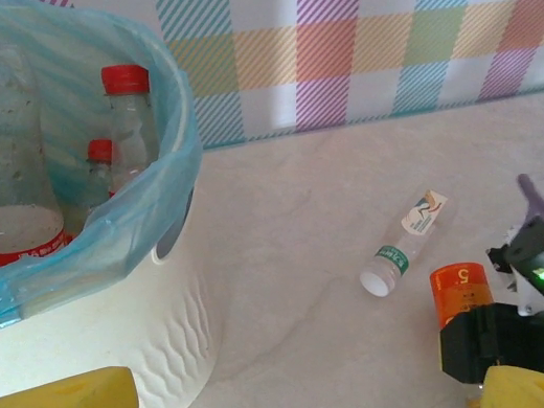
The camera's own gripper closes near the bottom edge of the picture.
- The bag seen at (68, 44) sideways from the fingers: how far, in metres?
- About 0.173 m to the left.
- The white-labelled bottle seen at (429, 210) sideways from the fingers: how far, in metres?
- About 0.152 m to the right.
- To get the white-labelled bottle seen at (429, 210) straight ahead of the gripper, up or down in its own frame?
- You'd move down.
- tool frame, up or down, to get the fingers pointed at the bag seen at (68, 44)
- Go up.
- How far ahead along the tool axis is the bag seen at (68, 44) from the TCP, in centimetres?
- That'd be 25.9 cm.
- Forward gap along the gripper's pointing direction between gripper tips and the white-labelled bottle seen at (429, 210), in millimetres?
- 396 mm ahead.
